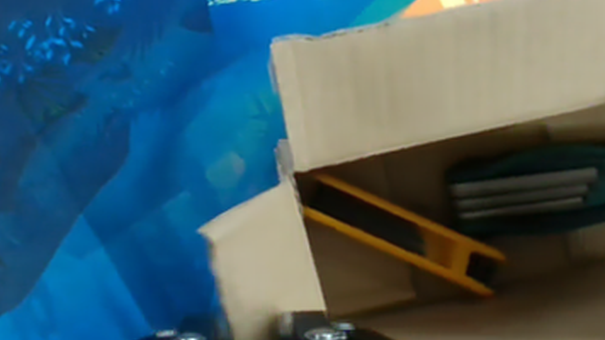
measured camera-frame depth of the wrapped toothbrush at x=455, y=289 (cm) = Not visible.
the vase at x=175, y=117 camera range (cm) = No vase in view.
